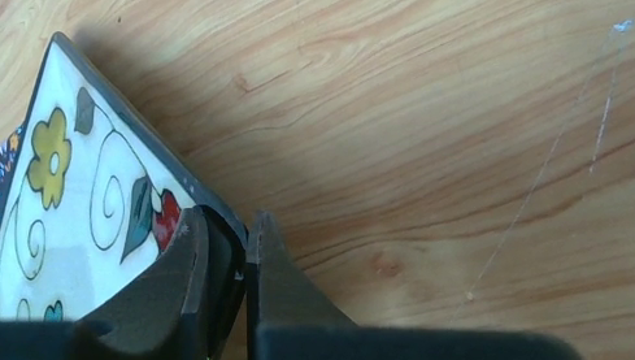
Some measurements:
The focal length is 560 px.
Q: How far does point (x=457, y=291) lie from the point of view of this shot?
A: Close to 15.0 cm.
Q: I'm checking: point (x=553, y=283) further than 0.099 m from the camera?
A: yes
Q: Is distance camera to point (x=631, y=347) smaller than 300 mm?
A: yes
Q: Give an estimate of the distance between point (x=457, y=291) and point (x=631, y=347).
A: Just about 3.9 cm.
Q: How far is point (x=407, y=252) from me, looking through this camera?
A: It's 15.9 cm away.
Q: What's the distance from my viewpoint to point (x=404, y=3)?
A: About 15.9 cm.
